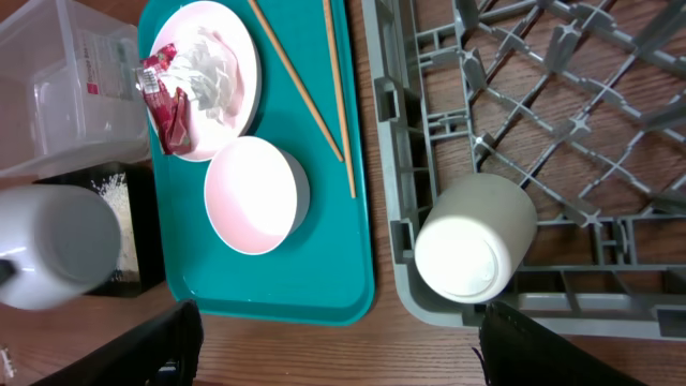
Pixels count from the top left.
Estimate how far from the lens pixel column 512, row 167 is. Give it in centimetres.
Around 28.3 cm
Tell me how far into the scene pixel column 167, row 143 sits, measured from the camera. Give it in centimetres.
Around 41.8 cm
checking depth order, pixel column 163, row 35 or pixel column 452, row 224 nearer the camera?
Pixel column 452, row 224
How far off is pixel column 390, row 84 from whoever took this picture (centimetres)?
Around 24.1 cm
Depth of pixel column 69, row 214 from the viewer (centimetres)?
Around 31.2 cm
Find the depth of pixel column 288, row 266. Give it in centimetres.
Around 39.3 cm
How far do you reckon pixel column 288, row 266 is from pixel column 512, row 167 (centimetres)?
Around 25.0 cm
